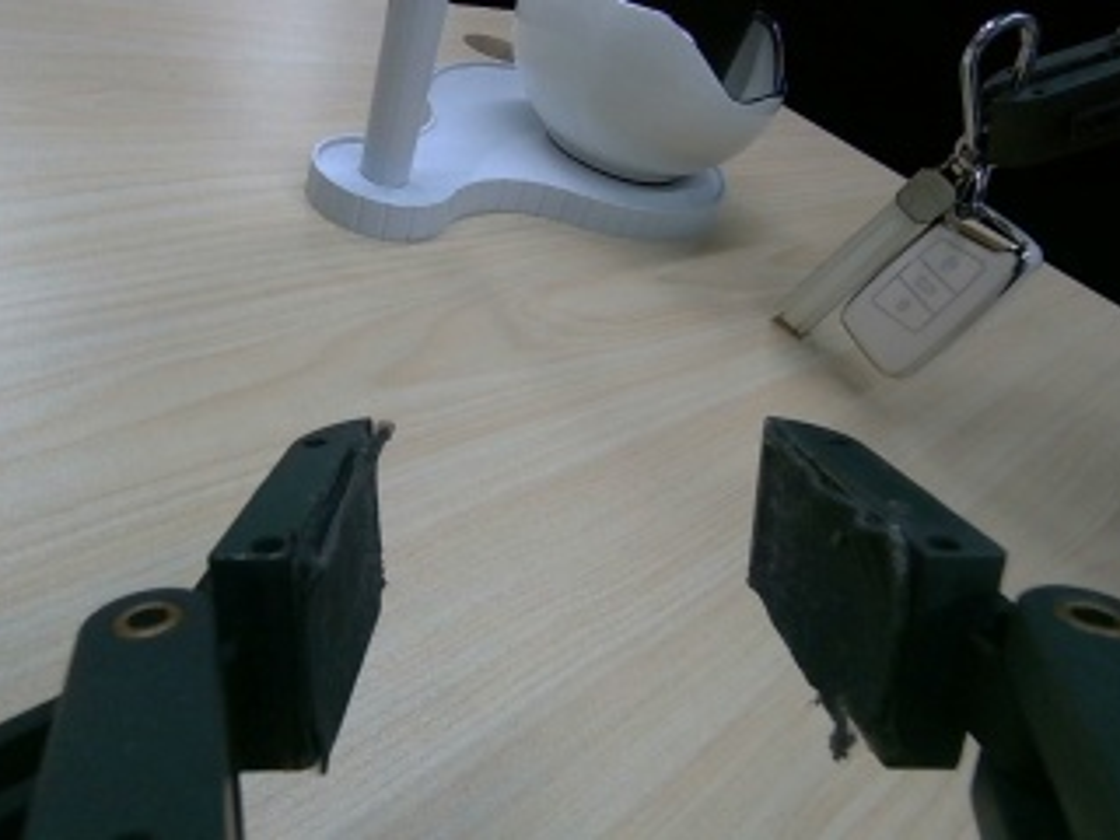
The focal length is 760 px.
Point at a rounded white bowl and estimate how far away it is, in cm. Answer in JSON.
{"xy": [638, 110], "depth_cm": 32.9}
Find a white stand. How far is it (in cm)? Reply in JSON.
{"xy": [400, 180], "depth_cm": 30.2}
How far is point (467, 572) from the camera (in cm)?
19.2
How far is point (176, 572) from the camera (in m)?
0.17
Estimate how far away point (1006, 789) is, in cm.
6.4
